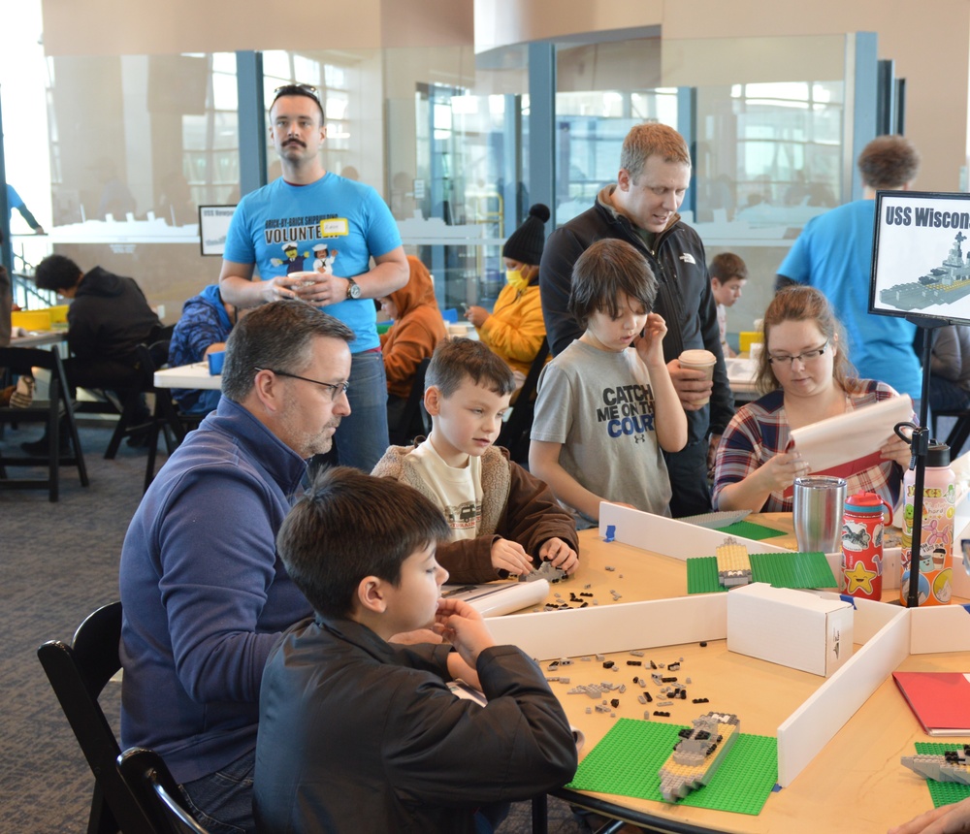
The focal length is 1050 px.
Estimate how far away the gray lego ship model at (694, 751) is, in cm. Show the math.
Edge pixels: (724, 713), (667, 801)
Real span ≈ 13.0 cm
Apparent span = √((724 − 667)² + (801 − 713)²) = 105 px
Distance = focal length × real span ÷ apparent span = 1050 × 13.0 ÷ 105 = 130.0 cm
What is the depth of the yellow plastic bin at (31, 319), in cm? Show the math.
Edge pixels: (11, 321), (51, 319)
Real span ≈ 25.6 cm
Apparent span = √((51 − 11)² + (321 − 319)²) = 40 px
Distance = focal length × real span ÷ apparent span = 1050 × 25.6 ÷ 40 = 672.0 cm
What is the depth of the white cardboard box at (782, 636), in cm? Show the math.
Edge pixels: (726, 612), (853, 643)
Real span ≈ 19.9 cm
Apparent span = √((853 − 726)² + (643 − 612)²) = 131 px
Distance = focal length × real span ÷ apparent span = 1050 × 19.9 ÷ 131 = 159.5 cm
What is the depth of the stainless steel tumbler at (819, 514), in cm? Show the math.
Edge pixels: (820, 474), (820, 552)
Real span ≈ 14.4 cm
Apparent span = 552 − 474 = 78 px
Distance = focal length × real span ÷ apparent span = 1050 × 14.4 ÷ 78 = 193.8 cm
